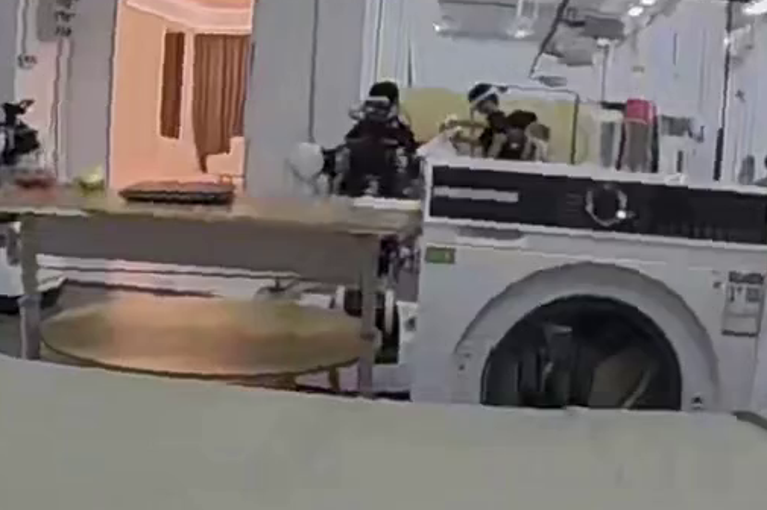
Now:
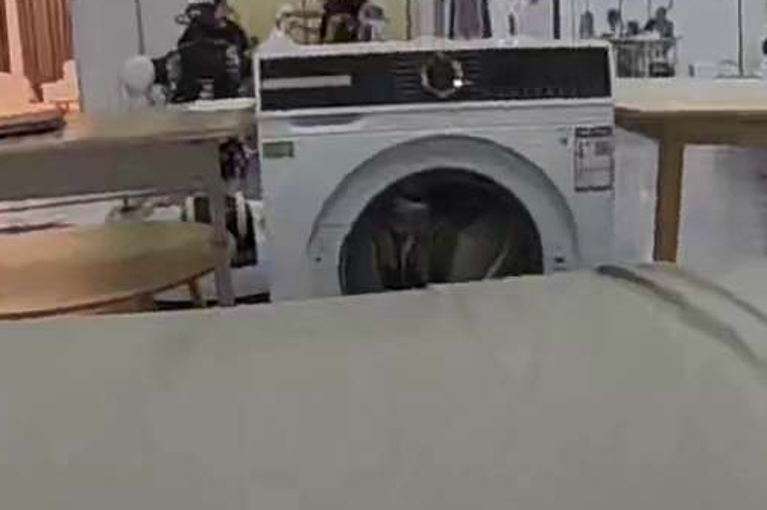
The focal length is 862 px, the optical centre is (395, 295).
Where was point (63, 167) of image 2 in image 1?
[222, 240]
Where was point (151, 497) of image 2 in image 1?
out of view
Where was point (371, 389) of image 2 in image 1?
[502, 496]
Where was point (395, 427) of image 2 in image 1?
out of view
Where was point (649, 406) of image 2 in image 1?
out of view
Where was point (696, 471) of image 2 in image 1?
out of view
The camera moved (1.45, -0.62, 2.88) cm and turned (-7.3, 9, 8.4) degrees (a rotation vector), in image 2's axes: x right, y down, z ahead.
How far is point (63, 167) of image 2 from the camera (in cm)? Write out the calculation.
Match in image 1: (222, 240)
Lens distortion: too large to triangulate
Depth ≈ 142.9 cm
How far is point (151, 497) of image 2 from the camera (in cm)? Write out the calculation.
Match in image 1: out of view, so can't triangulate
Depth ≈ 55.8 cm
